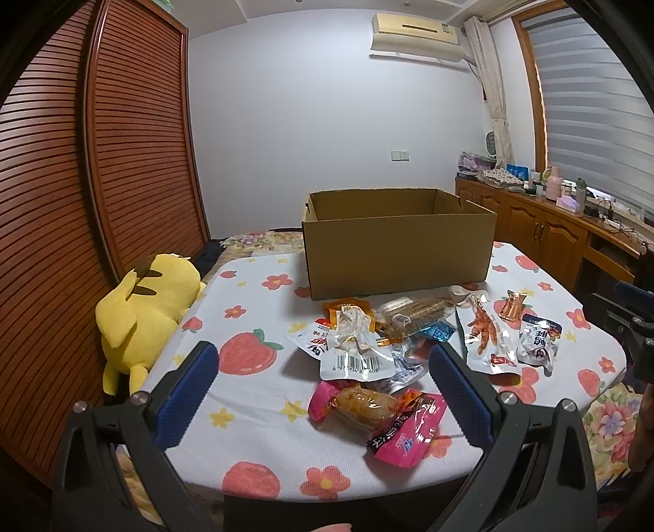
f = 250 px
In terms of distance from the camera, does the spot at (458, 125) exceed the spot at (370, 59)?
Yes.
Which of the spot at (141, 443) or the spot at (402, 451) is the shorter distance from the camera?
The spot at (141, 443).
From the camera's viewpoint, is the spot at (405, 149) closer in than the spot at (156, 181)?
No.
